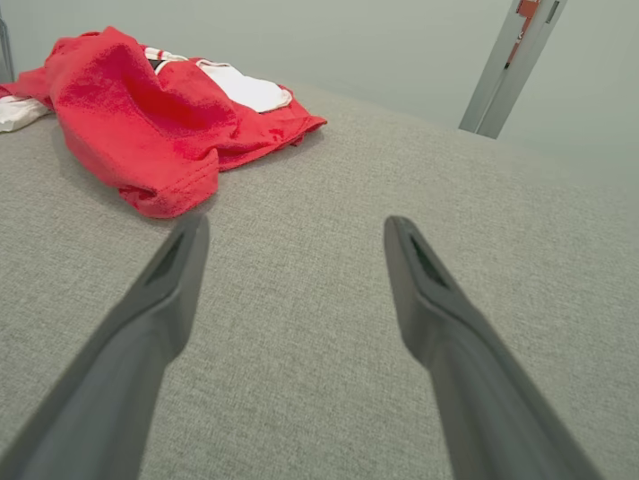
- Depth check: which is nearer the camera, the spot at (335,282) or the spot at (254,151)?
- the spot at (335,282)
- What is the depth value of the spot at (133,161)?
- 25.9 cm
- The spot at (253,198) or the spot at (127,321): which one is farther away from the camera?
- the spot at (253,198)
- From where the camera sits, does the spot at (35,259) lie nearer than the spot at (496,85)? Return a boolean.
- true
- how far between the spot at (254,151) and the spot at (253,198)
- 5.2 cm
- Determine the distance from the spot at (35,259) to the spot at (496,85).
- 78.5 cm
